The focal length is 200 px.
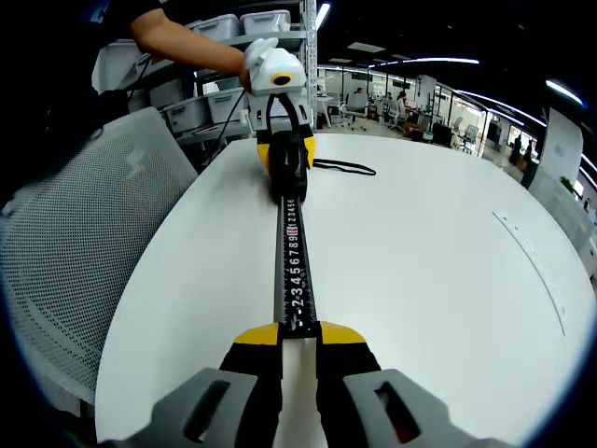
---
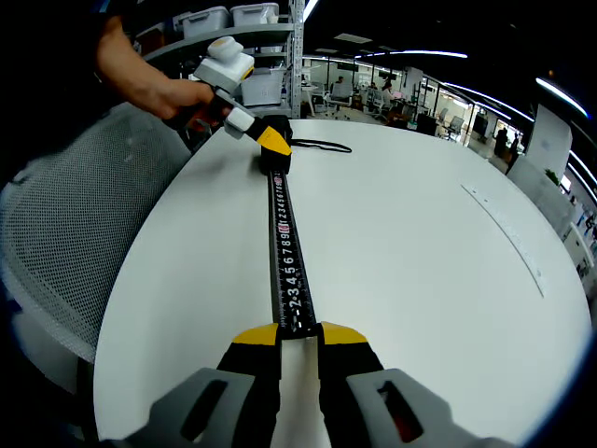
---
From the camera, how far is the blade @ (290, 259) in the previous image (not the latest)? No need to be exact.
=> around 7 inches
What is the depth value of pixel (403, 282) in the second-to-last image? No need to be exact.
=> around 6 inches
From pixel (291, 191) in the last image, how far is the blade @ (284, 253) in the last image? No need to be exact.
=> around 4 inches
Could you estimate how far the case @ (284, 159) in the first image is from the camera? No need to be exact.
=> around 9 inches
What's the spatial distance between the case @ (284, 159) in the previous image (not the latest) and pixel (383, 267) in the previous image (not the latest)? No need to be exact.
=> around 7 inches
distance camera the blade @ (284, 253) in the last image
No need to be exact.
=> around 7 inches
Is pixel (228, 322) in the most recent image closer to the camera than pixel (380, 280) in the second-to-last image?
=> yes
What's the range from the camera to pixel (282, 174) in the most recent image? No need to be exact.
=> around 11 inches
